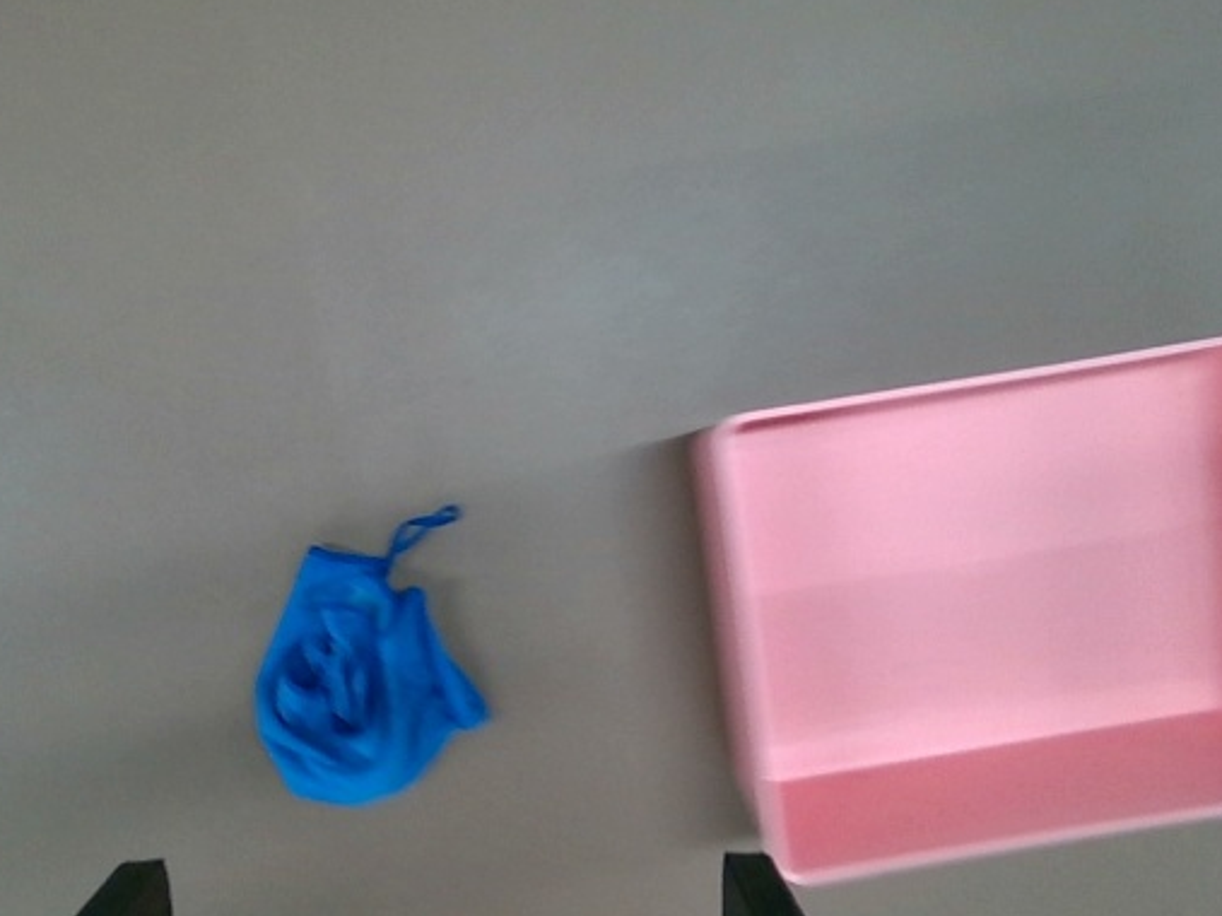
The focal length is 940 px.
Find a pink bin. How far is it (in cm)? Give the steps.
Pixel: (994, 589)
Edges: (978, 379), (1051, 843)
Apparent span = √((1051 - 978)² + (843 - 379)²) = 470 px
Real span ≈ 25.6 cm
Depth = focal length × real span / apparent span = 940 × 25.6 / 470 = 51.2 cm
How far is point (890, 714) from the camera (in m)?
0.56
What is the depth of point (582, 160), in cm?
51.6
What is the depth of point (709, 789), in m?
0.57
